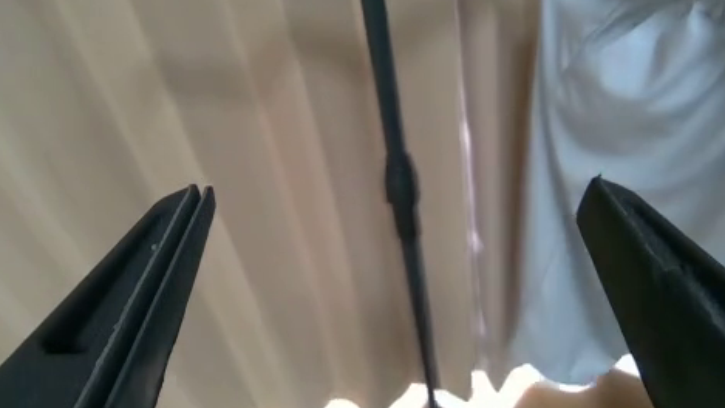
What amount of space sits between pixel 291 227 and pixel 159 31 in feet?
1.019

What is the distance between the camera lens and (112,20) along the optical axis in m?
0.555

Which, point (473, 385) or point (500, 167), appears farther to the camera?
point (473, 385)

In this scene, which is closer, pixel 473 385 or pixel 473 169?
pixel 473 169

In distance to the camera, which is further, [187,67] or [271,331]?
[271,331]

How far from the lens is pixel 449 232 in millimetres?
781

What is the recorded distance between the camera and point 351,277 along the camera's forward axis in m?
0.811

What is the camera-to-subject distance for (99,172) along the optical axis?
65.8cm

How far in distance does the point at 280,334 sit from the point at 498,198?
0.433 m

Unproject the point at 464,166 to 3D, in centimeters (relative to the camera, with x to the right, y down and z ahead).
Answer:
(14.3, -5.3, 71.0)

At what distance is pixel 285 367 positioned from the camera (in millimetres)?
916

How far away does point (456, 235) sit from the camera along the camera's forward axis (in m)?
0.784

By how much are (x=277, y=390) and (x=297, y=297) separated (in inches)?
9.83

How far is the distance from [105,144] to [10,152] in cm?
11.6

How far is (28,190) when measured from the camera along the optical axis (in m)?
0.656

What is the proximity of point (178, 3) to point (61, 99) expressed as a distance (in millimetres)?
189

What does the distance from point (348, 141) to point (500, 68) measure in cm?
21.4

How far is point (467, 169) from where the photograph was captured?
71.3cm

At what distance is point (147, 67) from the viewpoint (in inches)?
23.15

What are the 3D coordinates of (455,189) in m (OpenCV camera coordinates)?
(0.134, -0.021, 0.734)

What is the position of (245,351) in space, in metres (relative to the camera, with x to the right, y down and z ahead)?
(-0.209, 0.263, 0.886)
